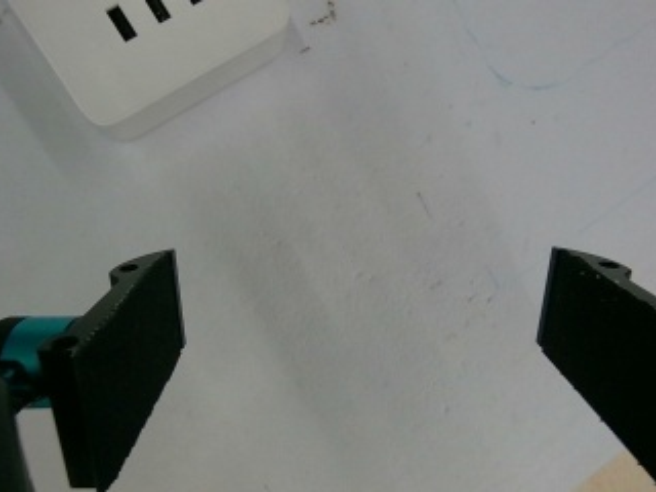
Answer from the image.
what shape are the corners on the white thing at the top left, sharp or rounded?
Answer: The corner in view is rounded.
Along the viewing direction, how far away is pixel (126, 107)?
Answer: about 158 millimeters
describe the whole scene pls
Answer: Two black gripper fingers reach in from the left and right over a mostly empty whitish surface with scuffs and faint blue marks. A white device with dark rectangular slots is partly visible at the top left. There's a teal part next to the left finger and a tan patch in the bottom right corner.
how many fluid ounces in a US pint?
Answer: 16 fluid ounces
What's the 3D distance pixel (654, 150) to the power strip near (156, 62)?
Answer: about 250 millimeters
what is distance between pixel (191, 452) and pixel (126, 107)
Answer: about 150 millimeters
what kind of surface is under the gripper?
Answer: It's a whitish, slightly scuffed flat surface with small specks and faint blue lines.
